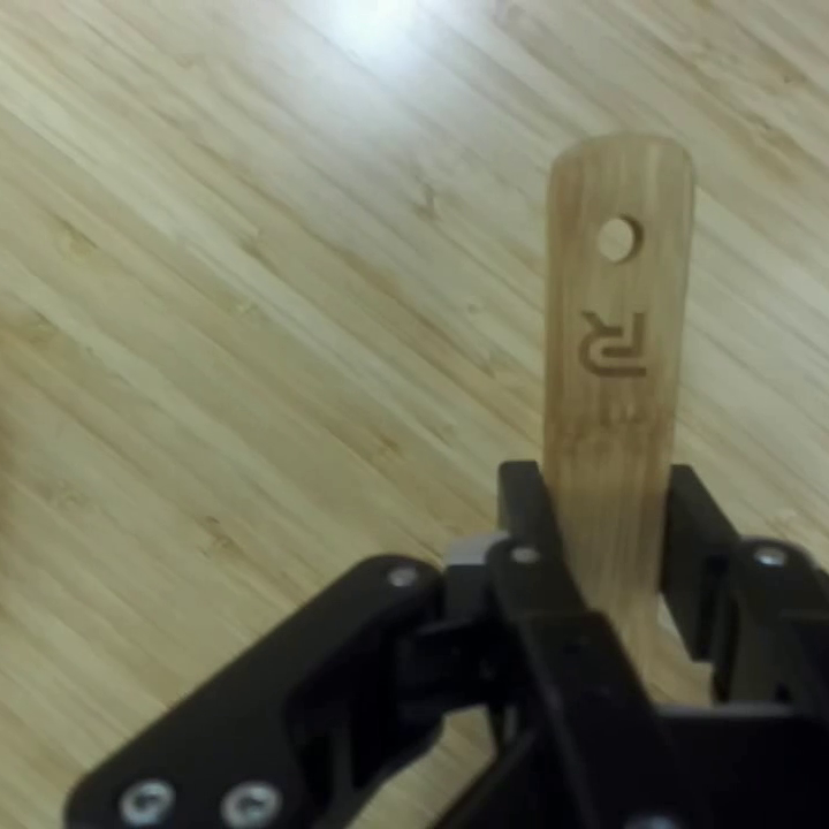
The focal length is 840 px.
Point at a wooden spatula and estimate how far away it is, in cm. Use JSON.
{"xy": [618, 205], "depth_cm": 13.7}
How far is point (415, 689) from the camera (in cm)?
11.8
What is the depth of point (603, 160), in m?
0.14
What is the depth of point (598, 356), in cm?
14.4
